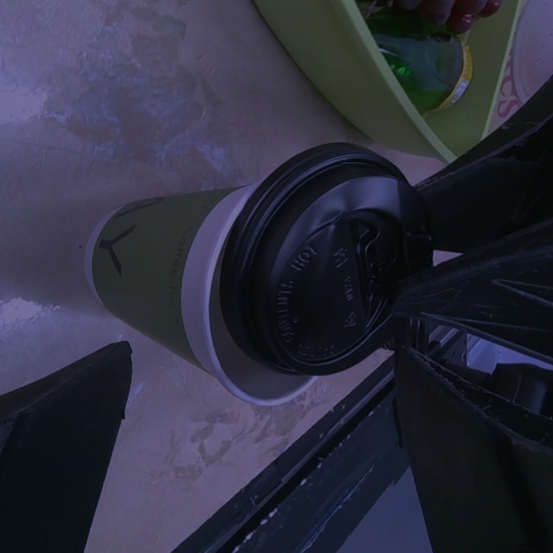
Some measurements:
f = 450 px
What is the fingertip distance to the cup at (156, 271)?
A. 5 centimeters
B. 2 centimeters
A. 5 centimeters
